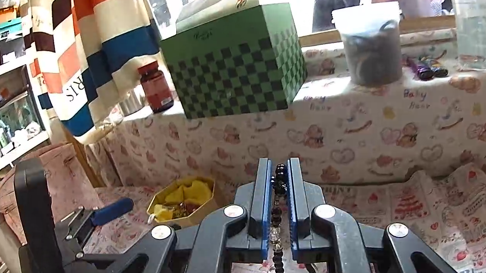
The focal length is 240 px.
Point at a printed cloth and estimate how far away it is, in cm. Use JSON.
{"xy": [90, 37], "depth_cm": 34.3}
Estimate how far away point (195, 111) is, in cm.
35.3
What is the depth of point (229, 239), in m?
0.069
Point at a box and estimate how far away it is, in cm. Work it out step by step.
Position in the image: (236, 63)
Opposite edges: (222, 17), (253, 112)
Size in pixels = √((253 - 222)² + (112 - 17)²) = 100 px
Real size ≈ 13.1 cm
Distance from the camera = focal length · real size / size in pixels = 240 · 13.1 / 100 = 31.4 cm
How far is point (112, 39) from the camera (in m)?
0.363
